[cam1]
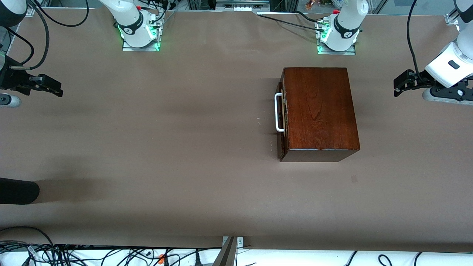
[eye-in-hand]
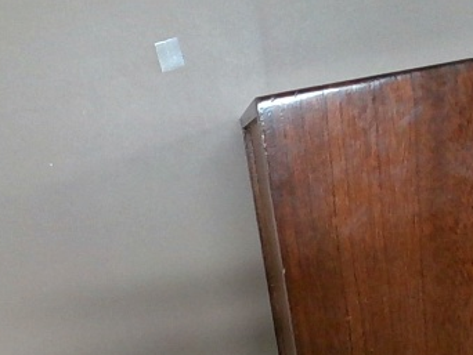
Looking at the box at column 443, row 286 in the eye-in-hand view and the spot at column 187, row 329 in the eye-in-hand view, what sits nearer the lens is the box at column 443, row 286 in the eye-in-hand view.
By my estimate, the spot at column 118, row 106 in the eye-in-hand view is 0.544 metres from the camera.
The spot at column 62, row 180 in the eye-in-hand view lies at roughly 0.544 metres from the camera.
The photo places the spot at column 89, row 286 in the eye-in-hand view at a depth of 0.550 metres.
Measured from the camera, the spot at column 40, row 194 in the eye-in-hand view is 0.543 metres away.
